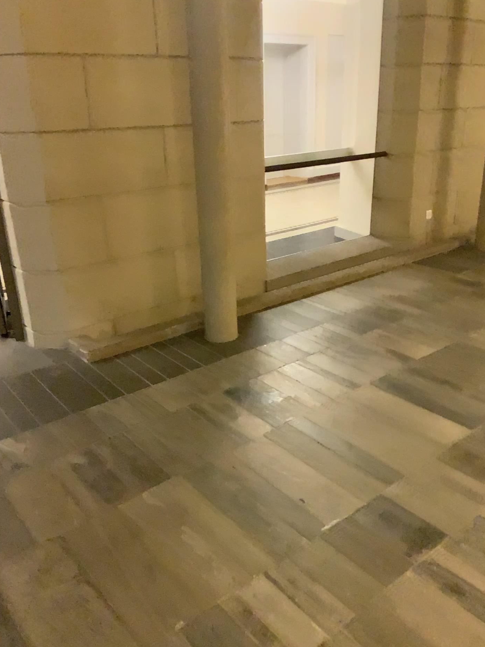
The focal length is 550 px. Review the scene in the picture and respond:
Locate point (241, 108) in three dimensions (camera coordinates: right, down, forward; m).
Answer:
(-0.01, -1.52, 3.88)

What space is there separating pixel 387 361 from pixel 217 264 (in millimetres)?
1165

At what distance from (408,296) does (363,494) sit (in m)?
2.44

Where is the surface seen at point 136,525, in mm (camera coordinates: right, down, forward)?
(-386, 739, 2034)

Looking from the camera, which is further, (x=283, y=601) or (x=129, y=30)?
(x=129, y=30)

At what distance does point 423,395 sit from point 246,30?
8.84ft

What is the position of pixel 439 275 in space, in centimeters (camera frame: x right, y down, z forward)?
(170, -42, 477)

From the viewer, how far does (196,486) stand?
7.36 feet

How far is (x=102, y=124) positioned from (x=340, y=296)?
2.15 m

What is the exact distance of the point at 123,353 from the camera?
346 cm

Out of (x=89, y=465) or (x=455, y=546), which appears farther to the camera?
(x=89, y=465)

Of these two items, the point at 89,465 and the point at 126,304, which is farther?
the point at 126,304

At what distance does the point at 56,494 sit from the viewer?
7.22 feet

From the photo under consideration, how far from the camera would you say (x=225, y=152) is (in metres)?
3.66

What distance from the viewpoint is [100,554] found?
75.3 inches

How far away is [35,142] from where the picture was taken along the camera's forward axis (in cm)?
307

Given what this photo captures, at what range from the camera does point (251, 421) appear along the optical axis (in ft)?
8.83

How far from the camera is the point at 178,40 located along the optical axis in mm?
3457

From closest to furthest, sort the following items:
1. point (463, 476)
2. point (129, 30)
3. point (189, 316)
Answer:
point (463, 476), point (129, 30), point (189, 316)

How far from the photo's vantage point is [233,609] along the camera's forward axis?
170cm

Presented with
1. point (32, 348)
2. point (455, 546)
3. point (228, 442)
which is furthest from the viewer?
point (32, 348)

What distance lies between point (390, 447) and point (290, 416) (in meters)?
0.50

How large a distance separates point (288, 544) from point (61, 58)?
8.97 ft
